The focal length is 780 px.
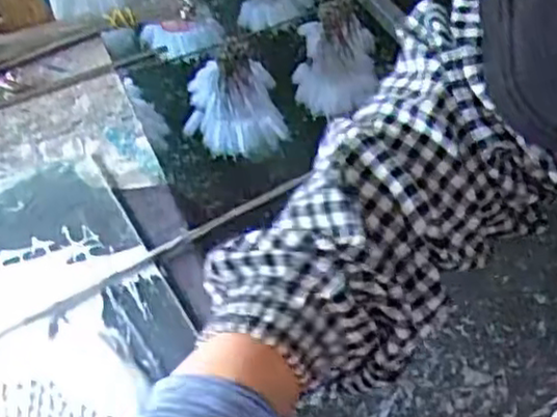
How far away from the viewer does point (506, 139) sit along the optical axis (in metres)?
0.375

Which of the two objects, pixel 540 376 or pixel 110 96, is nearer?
pixel 110 96

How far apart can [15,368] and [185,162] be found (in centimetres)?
108.2

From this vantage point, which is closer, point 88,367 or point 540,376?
point 88,367

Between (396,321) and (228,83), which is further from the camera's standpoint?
(228,83)

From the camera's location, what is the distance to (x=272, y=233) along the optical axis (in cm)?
34.4

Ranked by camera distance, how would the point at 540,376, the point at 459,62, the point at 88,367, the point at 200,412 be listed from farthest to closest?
the point at 540,376 → the point at 88,367 → the point at 459,62 → the point at 200,412

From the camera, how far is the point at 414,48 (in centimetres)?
39.4

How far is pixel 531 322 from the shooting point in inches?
50.19

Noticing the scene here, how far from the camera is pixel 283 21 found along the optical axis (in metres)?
1.446

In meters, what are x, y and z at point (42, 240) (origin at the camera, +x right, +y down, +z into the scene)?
(-0.162, 0.022, 0.535)

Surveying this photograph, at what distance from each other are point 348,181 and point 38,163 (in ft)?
1.036

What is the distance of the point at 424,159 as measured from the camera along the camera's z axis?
372mm

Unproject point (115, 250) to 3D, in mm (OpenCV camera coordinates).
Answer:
(-110, 29, 530)

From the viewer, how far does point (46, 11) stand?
71.1 cm

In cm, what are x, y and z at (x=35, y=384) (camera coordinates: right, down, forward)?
(-14.2, 10.3, 45.9)

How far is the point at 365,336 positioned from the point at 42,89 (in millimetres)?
424

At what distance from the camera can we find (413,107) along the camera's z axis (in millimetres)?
379

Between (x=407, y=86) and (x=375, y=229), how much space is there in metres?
0.082

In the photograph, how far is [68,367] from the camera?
46.5cm

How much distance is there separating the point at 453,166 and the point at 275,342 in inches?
4.90

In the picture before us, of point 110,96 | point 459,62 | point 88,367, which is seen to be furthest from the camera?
point 110,96

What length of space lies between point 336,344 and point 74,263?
0.253m
